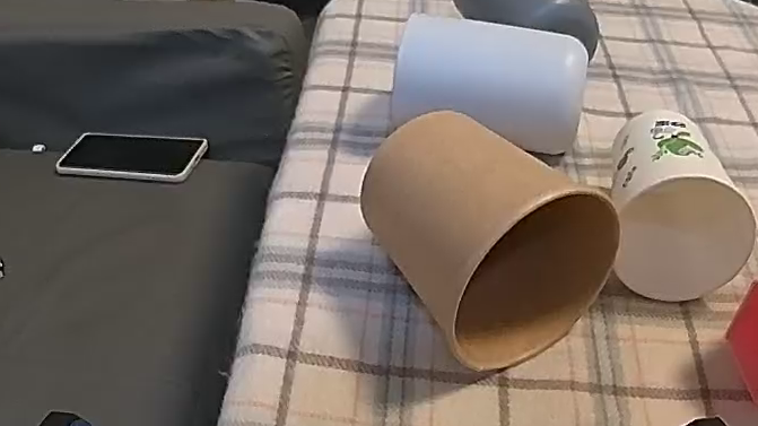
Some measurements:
Input: If the phone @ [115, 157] were moved halfway toward the brown paper cup, would it then be left of the brown paper cup in the camera's view?
Output: yes
Input: Is it wrong to say that the brown paper cup sits left of the phone from the camera's point of view?
Output: yes
Input: Is `depth(the phone) - depth(the brown paper cup)` positive or negative?
Output: positive
